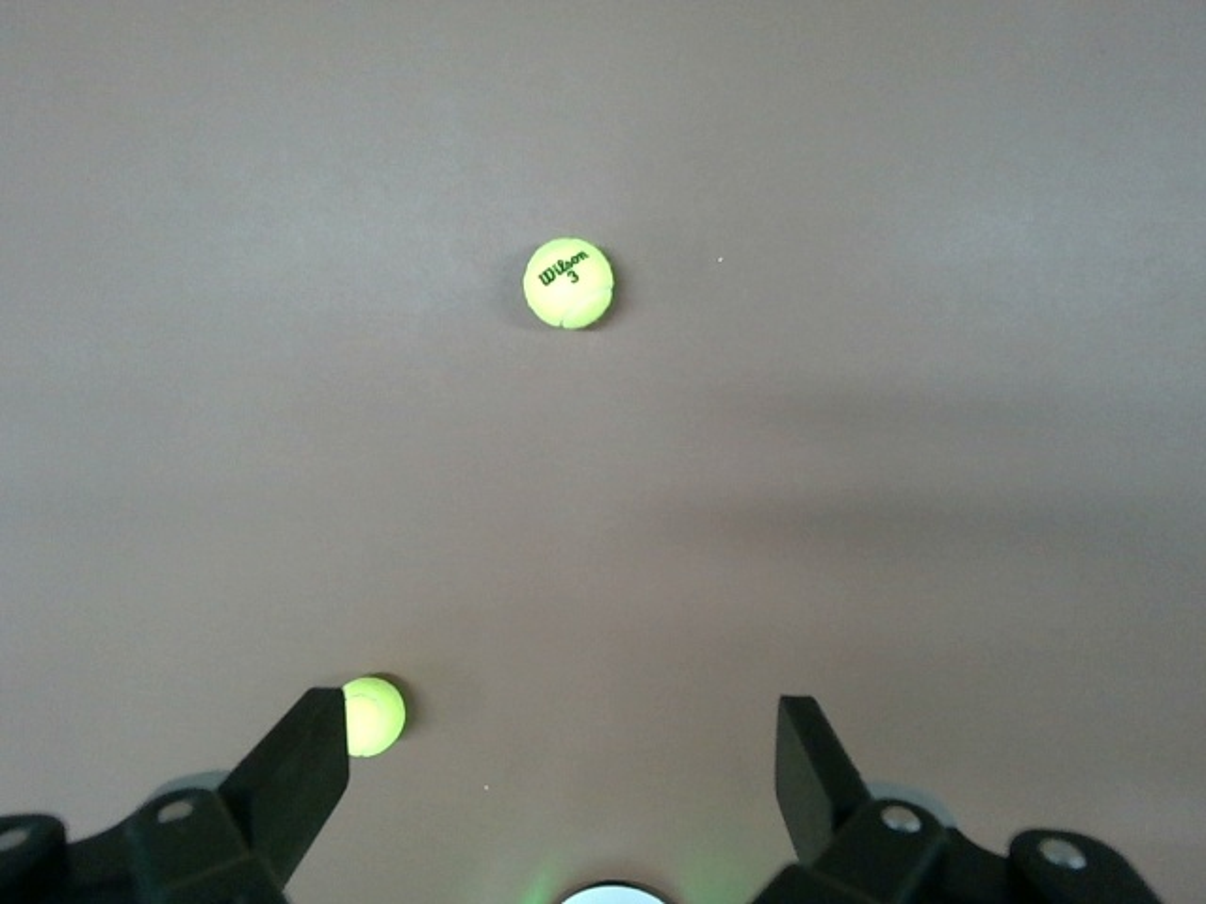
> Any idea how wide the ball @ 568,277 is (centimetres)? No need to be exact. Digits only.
7
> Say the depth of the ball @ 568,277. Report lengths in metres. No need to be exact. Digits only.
0.54
